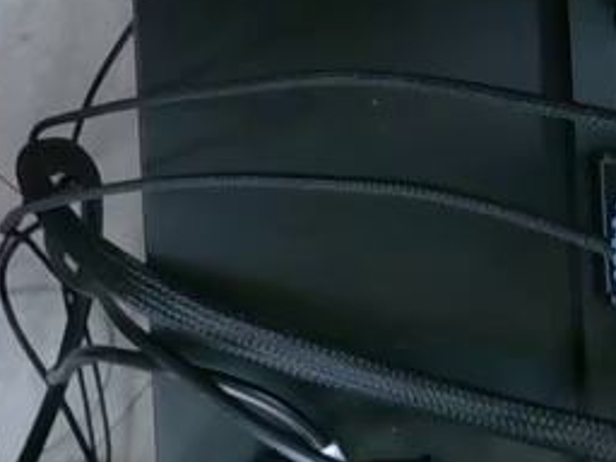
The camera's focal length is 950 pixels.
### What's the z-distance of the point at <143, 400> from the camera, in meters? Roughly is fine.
0.87 meters

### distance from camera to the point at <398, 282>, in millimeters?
365 millimeters

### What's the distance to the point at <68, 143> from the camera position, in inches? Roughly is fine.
18 inches

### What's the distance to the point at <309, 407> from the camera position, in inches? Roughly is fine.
14 inches

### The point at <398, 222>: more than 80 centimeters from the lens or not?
nope

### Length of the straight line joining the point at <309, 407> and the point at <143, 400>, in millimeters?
538 millimeters

